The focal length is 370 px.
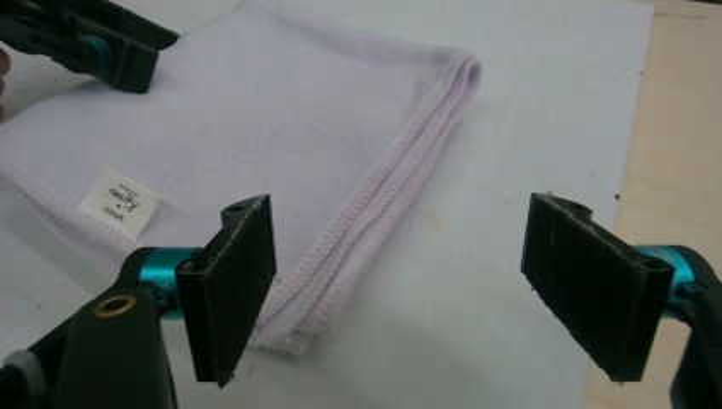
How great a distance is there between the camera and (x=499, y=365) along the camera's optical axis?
0.427 ft

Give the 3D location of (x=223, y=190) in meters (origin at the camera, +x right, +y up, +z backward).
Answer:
(-0.065, 0.007, -0.175)

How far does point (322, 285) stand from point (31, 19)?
0.22m

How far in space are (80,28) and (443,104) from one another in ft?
0.70

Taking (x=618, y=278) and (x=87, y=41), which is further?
(x=87, y=41)

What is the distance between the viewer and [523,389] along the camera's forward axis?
0.12 meters

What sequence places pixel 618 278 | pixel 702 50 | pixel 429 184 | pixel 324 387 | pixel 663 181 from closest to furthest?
pixel 618 278 < pixel 324 387 < pixel 429 184 < pixel 663 181 < pixel 702 50

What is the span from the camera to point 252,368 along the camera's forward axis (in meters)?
0.13

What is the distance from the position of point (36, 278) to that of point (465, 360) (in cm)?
18.4

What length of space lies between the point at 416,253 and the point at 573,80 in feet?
0.57

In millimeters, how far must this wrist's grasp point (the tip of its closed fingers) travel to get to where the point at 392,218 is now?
57

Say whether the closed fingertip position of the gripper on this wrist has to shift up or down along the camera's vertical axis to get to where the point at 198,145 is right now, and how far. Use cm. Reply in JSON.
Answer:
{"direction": "up", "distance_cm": 3.7}

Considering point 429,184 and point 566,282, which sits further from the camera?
point 429,184

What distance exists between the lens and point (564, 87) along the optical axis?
0.24 m

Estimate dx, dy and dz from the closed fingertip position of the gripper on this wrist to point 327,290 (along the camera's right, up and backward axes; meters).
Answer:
(-0.022, -0.027, -0.033)

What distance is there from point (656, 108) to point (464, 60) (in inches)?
5.84

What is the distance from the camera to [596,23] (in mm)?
295

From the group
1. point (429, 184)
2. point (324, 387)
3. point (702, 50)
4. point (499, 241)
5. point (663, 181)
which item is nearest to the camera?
point (324, 387)

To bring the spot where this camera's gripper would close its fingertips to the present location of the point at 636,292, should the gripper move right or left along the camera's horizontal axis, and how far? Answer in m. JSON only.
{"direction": "right", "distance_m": 0.040}

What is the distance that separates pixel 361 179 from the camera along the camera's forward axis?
0.17 metres

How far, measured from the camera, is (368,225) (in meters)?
0.17

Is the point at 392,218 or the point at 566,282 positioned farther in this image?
the point at 392,218

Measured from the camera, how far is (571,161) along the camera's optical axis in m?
0.20

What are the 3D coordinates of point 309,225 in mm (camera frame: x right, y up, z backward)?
(-23, -10, -166)

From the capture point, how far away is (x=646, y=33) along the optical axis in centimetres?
28.1

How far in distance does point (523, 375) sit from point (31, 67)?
1.299 ft

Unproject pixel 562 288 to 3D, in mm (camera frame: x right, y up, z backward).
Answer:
(47, -20, -85)
